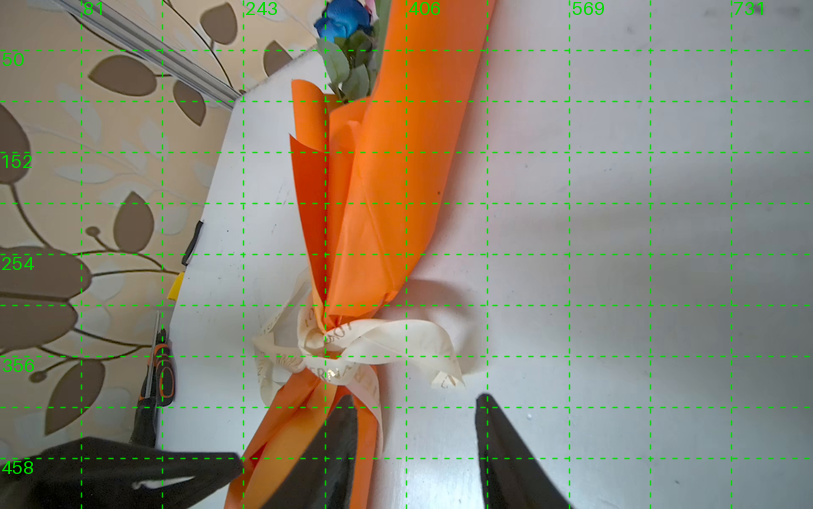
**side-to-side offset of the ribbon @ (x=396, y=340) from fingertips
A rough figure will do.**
left: 1 cm

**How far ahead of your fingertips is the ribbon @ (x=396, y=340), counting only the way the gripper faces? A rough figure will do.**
about 8 cm

